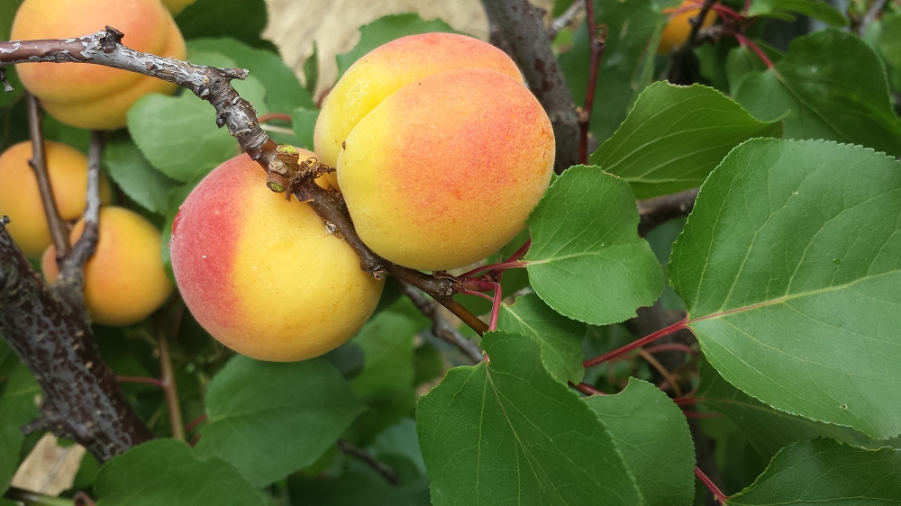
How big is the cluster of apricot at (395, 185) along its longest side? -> 85 mm
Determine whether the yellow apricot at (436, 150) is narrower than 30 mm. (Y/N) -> N
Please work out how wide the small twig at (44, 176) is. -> 4 mm
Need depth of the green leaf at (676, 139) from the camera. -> 198 mm
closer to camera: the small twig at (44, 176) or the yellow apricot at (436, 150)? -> the yellow apricot
